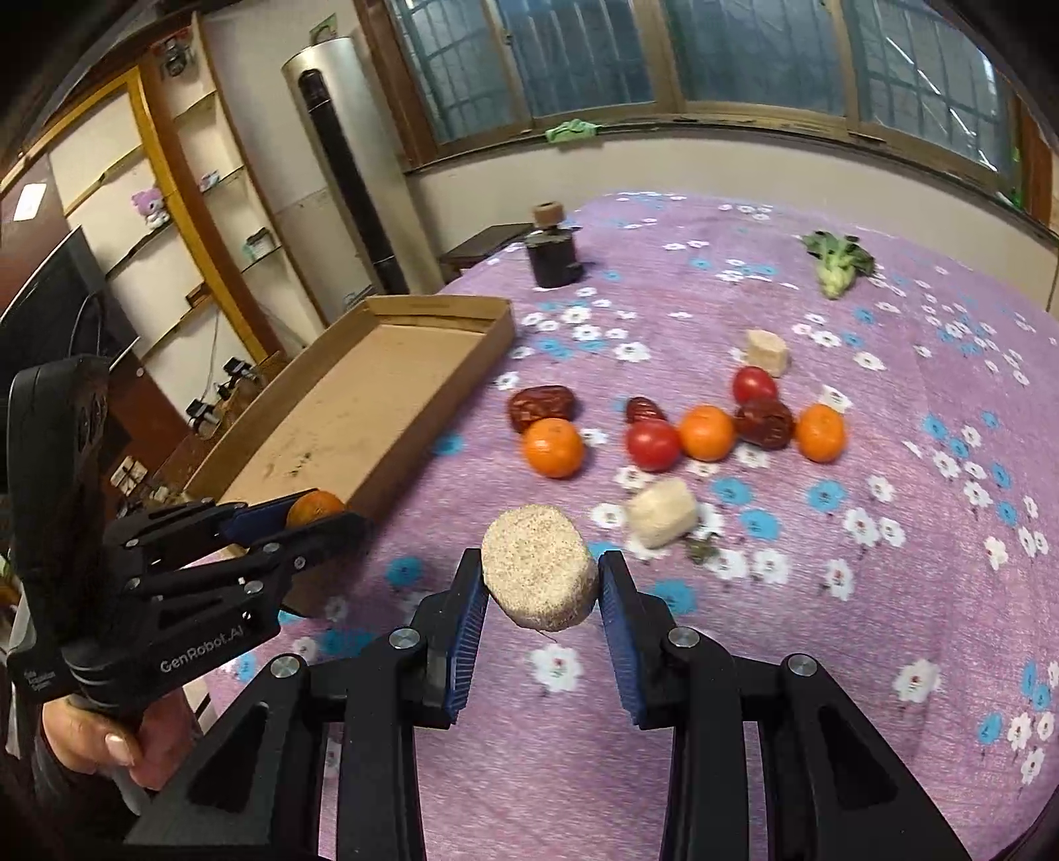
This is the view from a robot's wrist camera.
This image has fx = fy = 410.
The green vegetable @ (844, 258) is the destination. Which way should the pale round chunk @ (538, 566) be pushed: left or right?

Right.

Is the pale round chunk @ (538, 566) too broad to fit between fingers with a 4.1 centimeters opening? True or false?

False.

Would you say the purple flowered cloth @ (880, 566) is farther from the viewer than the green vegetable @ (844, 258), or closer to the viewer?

Closer.

